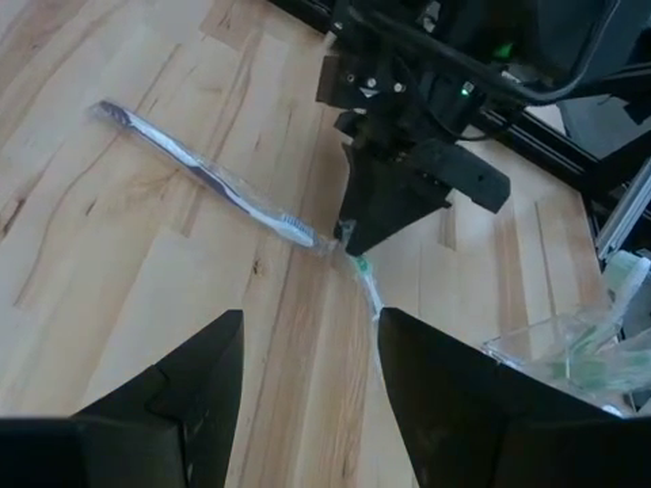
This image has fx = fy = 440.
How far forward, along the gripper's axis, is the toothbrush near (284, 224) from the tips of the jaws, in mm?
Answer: 231 millimetres
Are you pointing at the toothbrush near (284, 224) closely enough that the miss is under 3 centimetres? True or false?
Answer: false
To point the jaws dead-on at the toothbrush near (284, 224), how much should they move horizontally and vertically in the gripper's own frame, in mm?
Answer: left: 5 millimetres / down: 44 millimetres
